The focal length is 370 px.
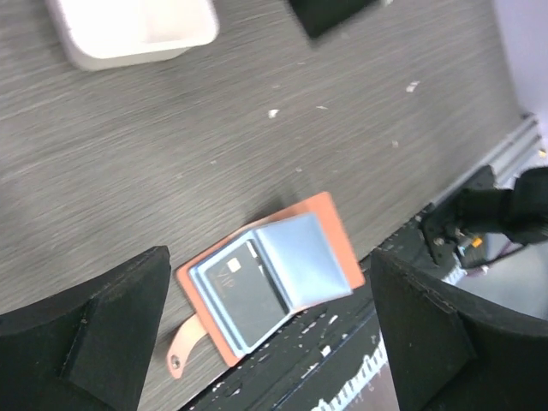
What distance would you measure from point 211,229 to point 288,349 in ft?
0.488

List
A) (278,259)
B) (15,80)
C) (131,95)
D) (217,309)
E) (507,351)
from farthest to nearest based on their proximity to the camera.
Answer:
(278,259) > (217,309) > (131,95) > (15,80) > (507,351)

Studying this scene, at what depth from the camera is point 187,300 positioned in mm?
314

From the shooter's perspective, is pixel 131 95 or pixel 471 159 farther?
pixel 471 159

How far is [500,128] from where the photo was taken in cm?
61.7

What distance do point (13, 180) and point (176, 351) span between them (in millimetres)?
172

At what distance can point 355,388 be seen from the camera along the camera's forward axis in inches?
16.46

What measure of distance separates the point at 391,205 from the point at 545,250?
0.454m

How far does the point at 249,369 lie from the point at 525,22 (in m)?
0.695

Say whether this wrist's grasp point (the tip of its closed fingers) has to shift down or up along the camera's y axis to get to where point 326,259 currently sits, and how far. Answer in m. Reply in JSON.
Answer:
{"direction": "down", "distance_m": 0.029}

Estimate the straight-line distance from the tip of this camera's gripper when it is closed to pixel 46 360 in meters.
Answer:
0.091

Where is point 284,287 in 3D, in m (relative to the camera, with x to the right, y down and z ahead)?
(0.010, 0.079, 0.355)

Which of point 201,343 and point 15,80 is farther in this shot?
point 201,343

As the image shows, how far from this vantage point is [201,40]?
0.850ft

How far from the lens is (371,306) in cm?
43.7

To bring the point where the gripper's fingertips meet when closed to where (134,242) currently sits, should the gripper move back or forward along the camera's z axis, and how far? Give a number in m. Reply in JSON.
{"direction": "forward", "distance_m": 0.142}

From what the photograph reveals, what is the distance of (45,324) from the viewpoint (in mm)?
69

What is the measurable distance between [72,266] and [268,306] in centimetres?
16.9

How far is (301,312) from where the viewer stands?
382mm

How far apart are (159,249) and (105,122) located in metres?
0.186

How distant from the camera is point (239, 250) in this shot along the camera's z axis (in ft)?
1.076

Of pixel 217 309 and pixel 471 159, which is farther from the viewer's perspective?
pixel 471 159

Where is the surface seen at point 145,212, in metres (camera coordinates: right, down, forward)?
(-0.103, 0.006, 0.297)

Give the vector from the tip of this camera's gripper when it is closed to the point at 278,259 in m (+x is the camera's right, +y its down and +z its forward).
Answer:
(0.007, 0.031, 0.197)

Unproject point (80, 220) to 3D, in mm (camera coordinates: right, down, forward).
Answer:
(-142, 11, 271)

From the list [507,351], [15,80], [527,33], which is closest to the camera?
[507,351]

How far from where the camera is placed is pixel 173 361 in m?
0.296
